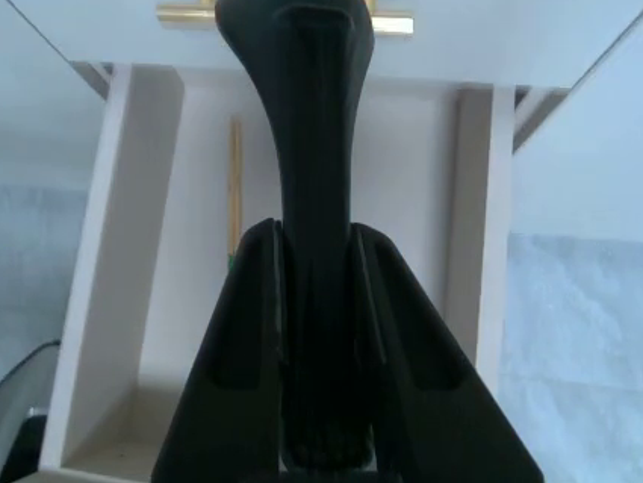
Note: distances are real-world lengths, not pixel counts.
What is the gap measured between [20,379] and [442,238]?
0.68 meters

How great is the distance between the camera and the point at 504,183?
1.415 ft

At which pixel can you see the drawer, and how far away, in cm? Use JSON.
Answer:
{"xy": [425, 208], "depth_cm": 55.9}

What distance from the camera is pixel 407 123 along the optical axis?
0.57 m

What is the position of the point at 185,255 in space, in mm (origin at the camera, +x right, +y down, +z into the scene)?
(-155, 16, 557)

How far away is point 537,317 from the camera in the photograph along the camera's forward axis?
0.92 meters

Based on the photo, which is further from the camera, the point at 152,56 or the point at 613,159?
the point at 613,159

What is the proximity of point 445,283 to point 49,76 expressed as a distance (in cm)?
42.7

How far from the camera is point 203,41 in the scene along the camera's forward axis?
34.8cm

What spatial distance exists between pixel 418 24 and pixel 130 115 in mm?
274

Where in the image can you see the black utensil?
[309,117]

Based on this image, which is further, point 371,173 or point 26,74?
point 371,173

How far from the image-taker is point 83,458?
435 millimetres

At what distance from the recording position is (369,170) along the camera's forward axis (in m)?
0.57

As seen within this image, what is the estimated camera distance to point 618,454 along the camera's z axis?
0.90 m

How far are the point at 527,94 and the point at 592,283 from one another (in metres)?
0.62

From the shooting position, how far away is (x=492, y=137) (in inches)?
17.24

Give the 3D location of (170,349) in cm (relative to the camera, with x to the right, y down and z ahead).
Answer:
(-16.8, 12.0, 54.0)

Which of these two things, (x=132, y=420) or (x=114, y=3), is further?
(x=132, y=420)

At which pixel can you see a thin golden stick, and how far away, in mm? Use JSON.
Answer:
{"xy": [236, 185], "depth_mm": 570}
